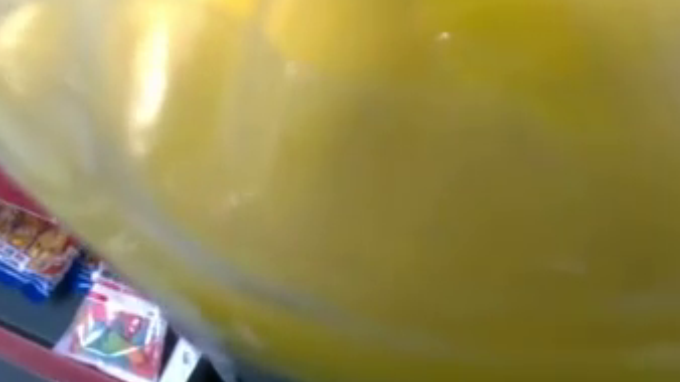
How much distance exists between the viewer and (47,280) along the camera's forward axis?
763 millimetres

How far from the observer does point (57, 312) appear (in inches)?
29.86

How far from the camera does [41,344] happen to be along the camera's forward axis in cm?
74.0

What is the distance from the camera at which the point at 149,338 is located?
0.72 m
